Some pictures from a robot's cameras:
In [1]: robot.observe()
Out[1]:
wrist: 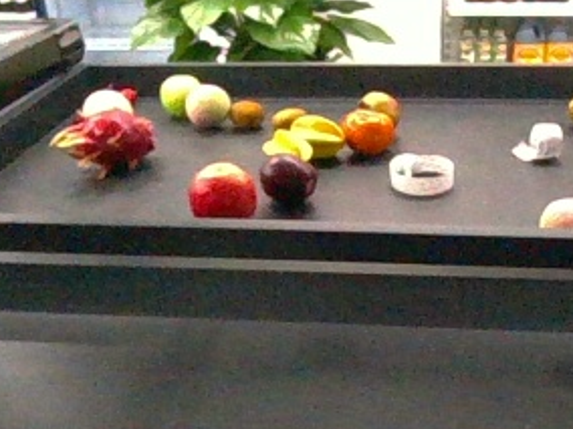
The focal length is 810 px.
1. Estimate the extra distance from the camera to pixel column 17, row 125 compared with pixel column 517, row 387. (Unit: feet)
2.1 feet
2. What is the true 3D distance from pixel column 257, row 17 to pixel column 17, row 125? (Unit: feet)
3.5 feet
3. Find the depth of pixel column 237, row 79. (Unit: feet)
5.5 feet
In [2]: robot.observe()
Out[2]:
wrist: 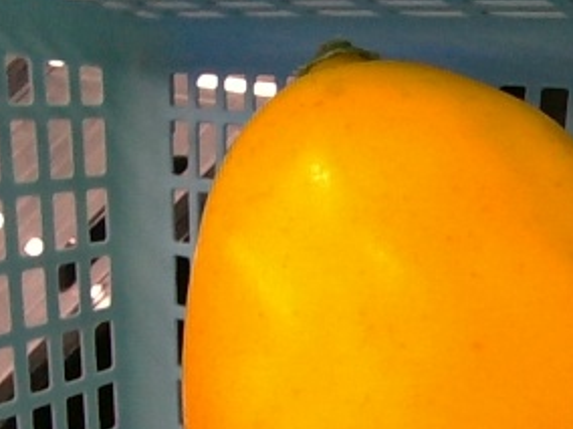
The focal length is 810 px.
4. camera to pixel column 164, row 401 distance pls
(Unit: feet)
1.1 feet
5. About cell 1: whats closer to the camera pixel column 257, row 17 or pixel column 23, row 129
Pixel column 23, row 129
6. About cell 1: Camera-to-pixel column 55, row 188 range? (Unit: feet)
4.3 feet
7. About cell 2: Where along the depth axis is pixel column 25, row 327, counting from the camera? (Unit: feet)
1.0 feet
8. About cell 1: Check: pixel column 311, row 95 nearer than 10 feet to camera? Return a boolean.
True
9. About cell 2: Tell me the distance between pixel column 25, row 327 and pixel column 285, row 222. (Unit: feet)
0.8 feet
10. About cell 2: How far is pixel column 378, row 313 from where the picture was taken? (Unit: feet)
0.2 feet
